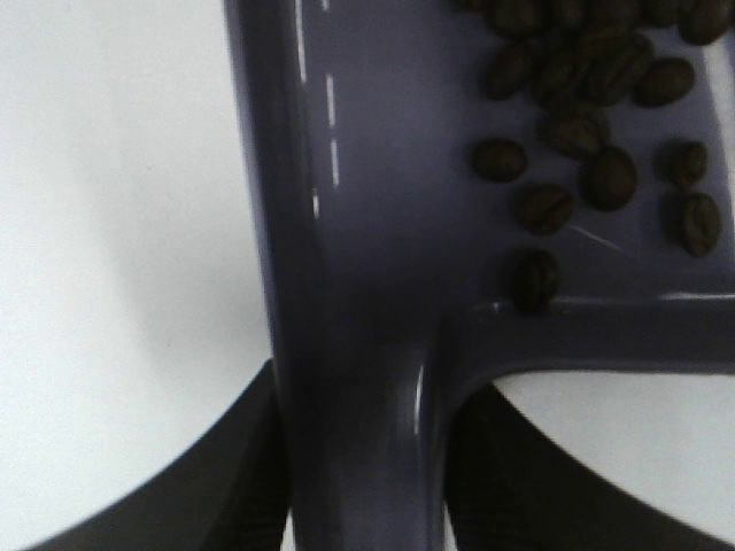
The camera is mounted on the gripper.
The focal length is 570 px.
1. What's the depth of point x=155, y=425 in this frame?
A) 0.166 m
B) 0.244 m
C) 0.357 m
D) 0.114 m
A
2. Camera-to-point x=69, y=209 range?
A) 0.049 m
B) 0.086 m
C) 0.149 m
C
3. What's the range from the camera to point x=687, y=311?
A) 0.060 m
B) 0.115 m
B
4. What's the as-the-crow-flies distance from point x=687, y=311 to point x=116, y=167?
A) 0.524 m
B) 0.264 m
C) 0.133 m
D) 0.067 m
C
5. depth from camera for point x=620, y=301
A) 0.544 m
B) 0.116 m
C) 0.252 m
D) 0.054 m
B
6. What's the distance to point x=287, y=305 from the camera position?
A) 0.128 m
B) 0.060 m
A
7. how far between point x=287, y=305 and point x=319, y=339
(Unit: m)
0.011 m.
